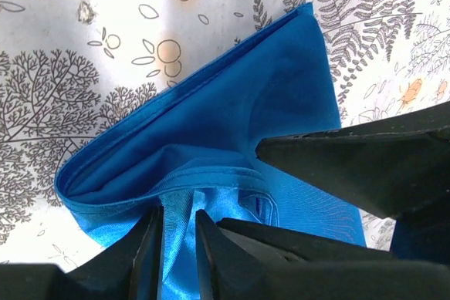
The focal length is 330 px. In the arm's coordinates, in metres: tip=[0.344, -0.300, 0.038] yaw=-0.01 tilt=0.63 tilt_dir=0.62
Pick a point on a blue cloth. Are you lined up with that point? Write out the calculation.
Blue cloth: at (172, 157)
Spot straight below the gripper: (177, 212)
Offset right in the picture: about 0.004 m
Offset up in the picture: about 0.022 m
Picture right, in the arm's axes = (cos(yaw), sin(yaw)) = (cos(-0.01), sin(-0.01)) = (1.000, -0.010)
Picture up, in the arm's axes = (-sin(yaw), cos(yaw)) = (0.010, 1.000)
Move = offset right * picture right + offset up * picture up = 0.004 * (1.000, -0.010) + 0.022 * (0.010, 1.000) = (0.004, 0.022) m
Target = tip + move = (0.344, -0.300) + (0.004, 0.022) = (0.348, -0.278) m
Length of the move = sqrt(0.004^2 + 0.022^2) = 0.022 m
Lined up (within 0.02 m)? 0.022 >= 0.02, so no
